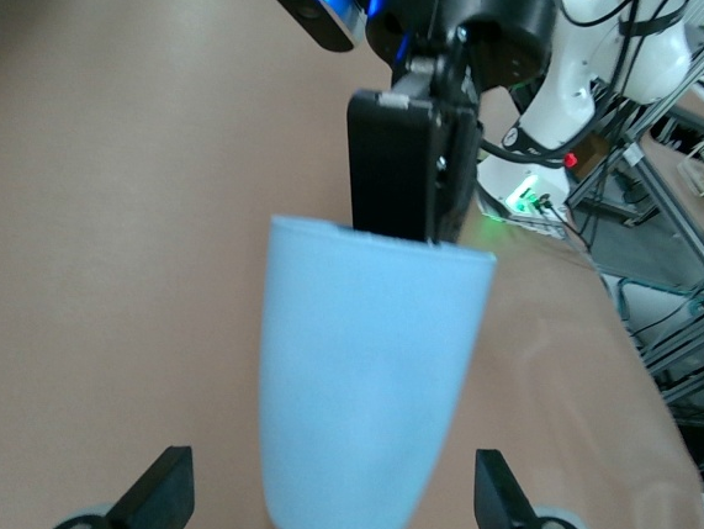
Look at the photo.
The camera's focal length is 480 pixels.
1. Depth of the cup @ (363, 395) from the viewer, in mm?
202 mm
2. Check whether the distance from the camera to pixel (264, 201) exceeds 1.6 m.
no
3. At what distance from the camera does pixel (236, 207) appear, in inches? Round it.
27 in
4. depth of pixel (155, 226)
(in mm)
611 mm
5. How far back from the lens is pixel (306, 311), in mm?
200 mm
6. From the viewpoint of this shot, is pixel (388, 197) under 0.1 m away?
no
